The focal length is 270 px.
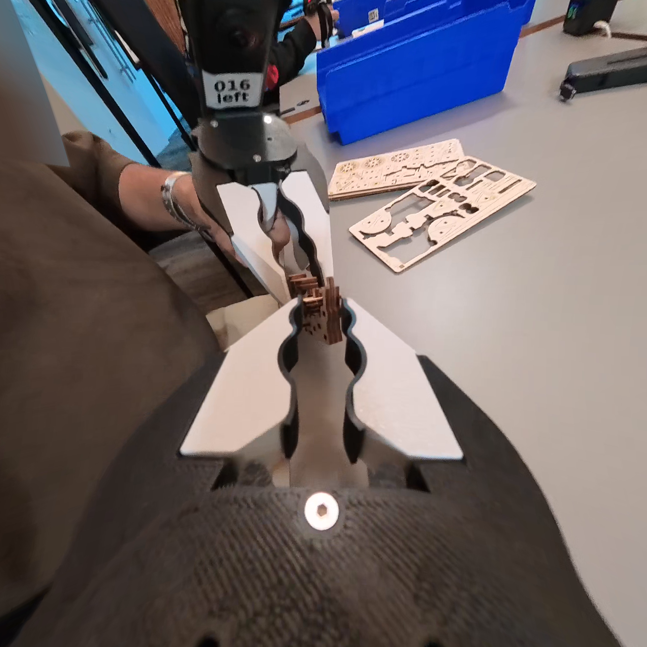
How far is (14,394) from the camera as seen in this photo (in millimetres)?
165

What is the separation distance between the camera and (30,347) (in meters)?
0.18

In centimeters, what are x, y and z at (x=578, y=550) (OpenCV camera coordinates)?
(11.5, 10.2, 12.2)

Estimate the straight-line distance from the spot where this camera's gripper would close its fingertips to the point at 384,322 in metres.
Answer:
0.09

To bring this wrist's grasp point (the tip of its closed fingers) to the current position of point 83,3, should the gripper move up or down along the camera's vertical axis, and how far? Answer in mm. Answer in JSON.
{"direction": "up", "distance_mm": 3739}

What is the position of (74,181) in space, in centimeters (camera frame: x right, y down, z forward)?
(-26.9, -15.4, 29.4)

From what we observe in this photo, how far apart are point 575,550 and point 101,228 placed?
39.8 centimetres

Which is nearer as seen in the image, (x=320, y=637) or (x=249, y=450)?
(x=320, y=637)

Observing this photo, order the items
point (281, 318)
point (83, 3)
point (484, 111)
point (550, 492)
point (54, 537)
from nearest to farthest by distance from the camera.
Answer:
1. point (281, 318)
2. point (550, 492)
3. point (54, 537)
4. point (484, 111)
5. point (83, 3)

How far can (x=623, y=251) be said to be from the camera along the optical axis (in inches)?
8.12

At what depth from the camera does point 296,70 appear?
0.92m

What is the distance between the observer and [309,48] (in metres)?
0.92

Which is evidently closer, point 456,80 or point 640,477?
point 640,477

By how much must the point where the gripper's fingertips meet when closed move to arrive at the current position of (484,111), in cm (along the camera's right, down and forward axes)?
(24.4, -30.6, 25.9)

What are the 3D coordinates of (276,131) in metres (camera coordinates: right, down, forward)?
(-0.036, -0.148, 0.209)

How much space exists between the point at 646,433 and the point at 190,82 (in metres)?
1.39

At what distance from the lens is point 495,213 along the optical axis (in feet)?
0.89

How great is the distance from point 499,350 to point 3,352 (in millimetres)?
317

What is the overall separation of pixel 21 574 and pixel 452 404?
24.2cm

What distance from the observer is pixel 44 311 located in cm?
18.8

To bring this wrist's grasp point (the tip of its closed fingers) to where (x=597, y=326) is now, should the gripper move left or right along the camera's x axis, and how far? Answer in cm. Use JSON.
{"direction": "right", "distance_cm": 18.1}

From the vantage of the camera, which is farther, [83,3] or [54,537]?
[83,3]

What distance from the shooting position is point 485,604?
0.131ft

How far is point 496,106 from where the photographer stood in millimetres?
409

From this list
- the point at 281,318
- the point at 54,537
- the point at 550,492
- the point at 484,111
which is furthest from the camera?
the point at 484,111

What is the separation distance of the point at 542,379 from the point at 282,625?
19.3cm

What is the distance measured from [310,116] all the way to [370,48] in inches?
7.14
